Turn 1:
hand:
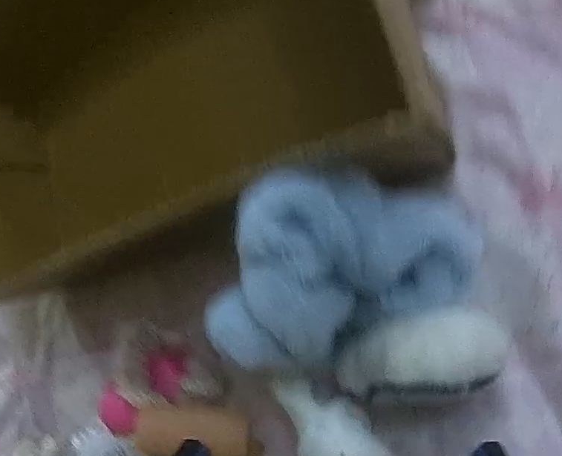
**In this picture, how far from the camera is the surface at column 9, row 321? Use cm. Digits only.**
32.6

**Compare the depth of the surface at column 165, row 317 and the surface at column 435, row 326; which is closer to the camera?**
surface at column 435, row 326

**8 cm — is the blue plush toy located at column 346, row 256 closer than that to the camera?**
No

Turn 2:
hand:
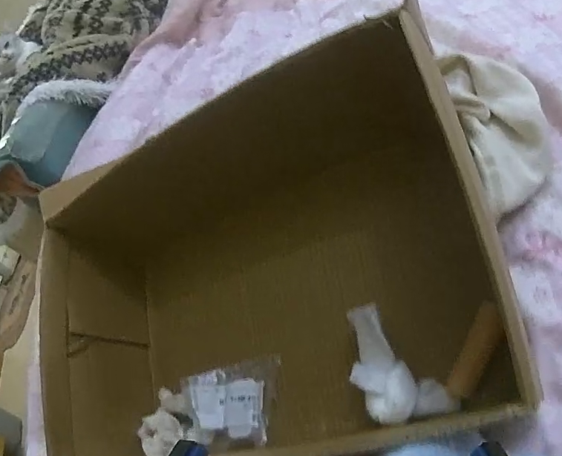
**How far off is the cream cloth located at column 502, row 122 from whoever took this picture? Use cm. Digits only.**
29.2

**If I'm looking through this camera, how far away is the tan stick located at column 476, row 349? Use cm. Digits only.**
20.8

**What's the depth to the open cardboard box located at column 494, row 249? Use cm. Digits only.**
14.3

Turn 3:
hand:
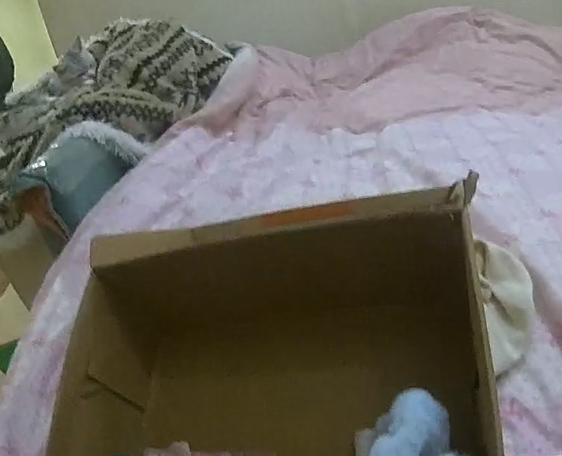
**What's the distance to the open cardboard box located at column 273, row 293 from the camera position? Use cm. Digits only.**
35.7

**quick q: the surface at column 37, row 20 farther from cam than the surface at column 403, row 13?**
Yes

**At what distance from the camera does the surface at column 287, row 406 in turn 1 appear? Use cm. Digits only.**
15.3

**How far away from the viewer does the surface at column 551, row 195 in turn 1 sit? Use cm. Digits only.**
15.8

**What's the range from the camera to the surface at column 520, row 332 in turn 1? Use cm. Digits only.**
14.7

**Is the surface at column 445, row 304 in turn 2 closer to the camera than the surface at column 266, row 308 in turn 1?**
No

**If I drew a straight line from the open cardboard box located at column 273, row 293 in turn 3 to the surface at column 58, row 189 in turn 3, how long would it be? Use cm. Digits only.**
45.0

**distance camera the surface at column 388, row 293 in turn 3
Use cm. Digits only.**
34.2

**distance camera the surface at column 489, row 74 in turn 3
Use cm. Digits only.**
112.3

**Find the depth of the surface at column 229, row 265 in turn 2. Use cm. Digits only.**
33.9

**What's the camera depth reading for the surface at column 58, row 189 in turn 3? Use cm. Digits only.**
63.7

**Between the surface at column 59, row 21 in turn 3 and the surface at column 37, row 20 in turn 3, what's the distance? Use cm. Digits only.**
205.7

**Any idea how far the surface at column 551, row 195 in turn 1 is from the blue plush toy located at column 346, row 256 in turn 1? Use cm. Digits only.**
9.6

